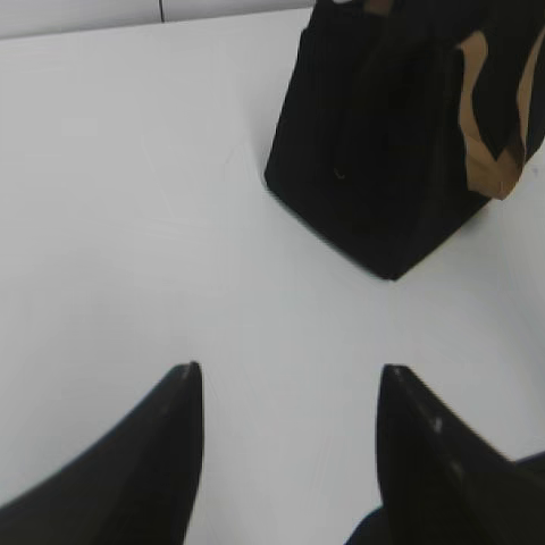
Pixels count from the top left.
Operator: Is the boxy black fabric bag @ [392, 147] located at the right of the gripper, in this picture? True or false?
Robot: true
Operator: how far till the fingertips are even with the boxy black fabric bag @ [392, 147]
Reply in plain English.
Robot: Around 9.6 inches forward.
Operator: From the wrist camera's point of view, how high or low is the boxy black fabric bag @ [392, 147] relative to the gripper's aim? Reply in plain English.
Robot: You need 0.6 inches up.
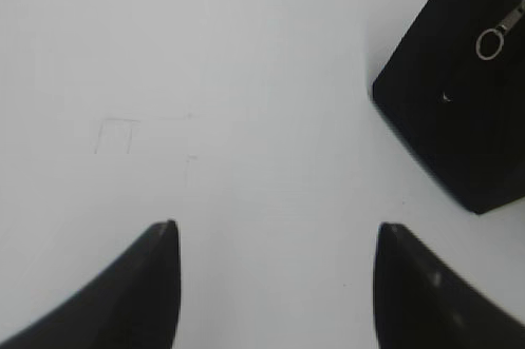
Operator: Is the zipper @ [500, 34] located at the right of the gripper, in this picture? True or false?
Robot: true
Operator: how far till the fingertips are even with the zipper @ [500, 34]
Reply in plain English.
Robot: Around 9.1 inches forward.
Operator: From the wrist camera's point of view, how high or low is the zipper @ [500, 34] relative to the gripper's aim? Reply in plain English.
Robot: You need 0.3 inches up.
